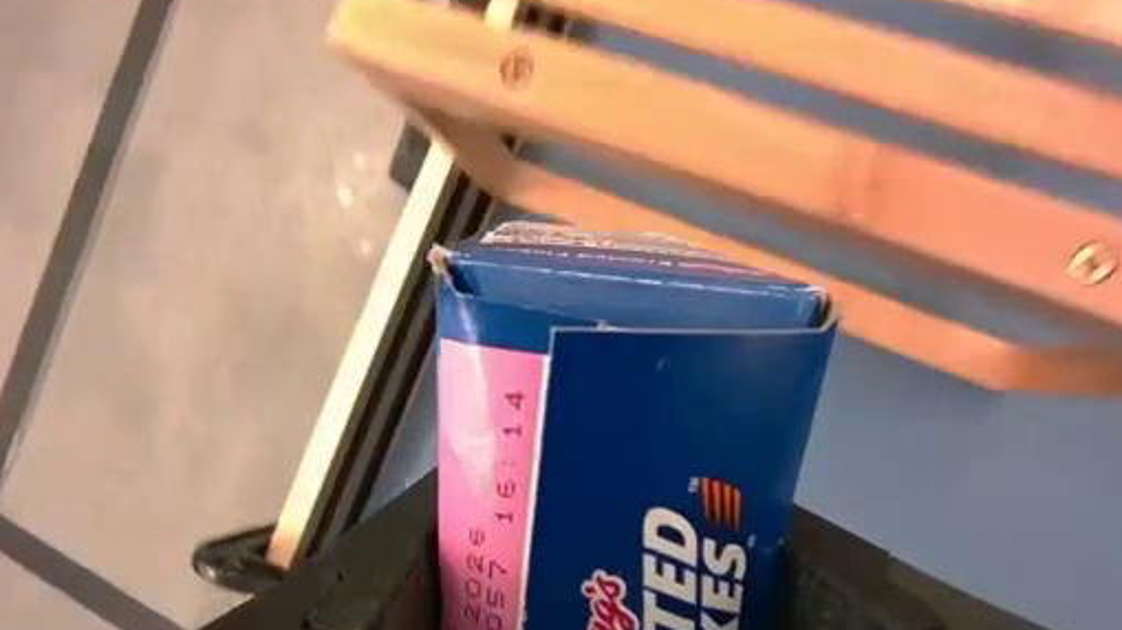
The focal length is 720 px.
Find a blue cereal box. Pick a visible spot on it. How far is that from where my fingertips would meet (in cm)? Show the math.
Where the fingertips would meet: at (584, 495), depth ≈ 11.0 cm
Blue cereal box: at (631, 351), depth ≈ 6.8 cm
Forward = object depth - fingertip depth = 6.8 - 11.0 = -4.2 cm
Right of the fingertips ≈ 0.1 cm
Down from the fingertips ≈ -2.1 cm
Straight-line distance = √(forward² + right² + down²) = √((-4.2)² + 0.1² + (-2.1)²) = 4.7 cm
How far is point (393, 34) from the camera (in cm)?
19.0
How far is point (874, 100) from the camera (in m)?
0.16
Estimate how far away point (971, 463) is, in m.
0.30
